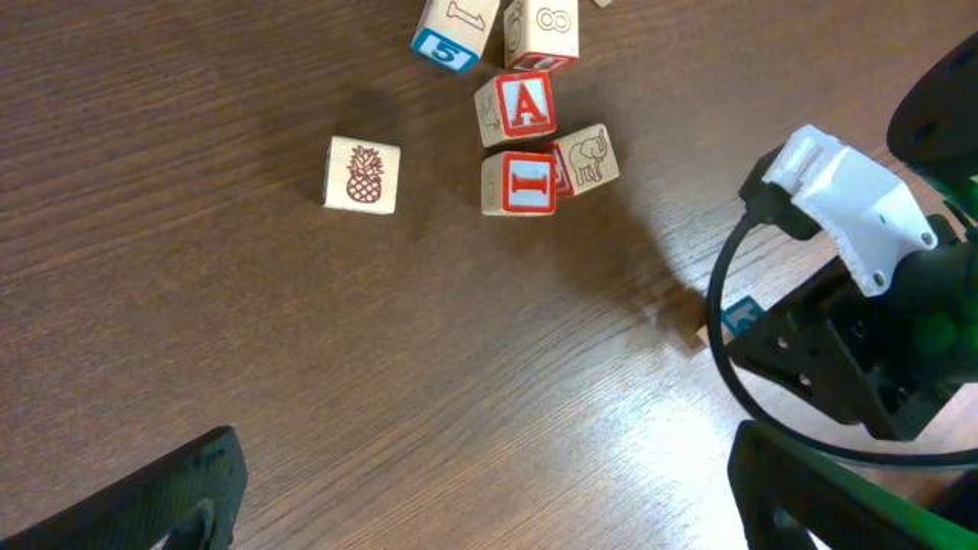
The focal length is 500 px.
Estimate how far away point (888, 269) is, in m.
0.213
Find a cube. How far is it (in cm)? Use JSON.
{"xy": [361, 161], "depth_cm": 22.1}
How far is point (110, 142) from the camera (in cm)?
21.2
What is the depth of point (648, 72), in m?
0.309
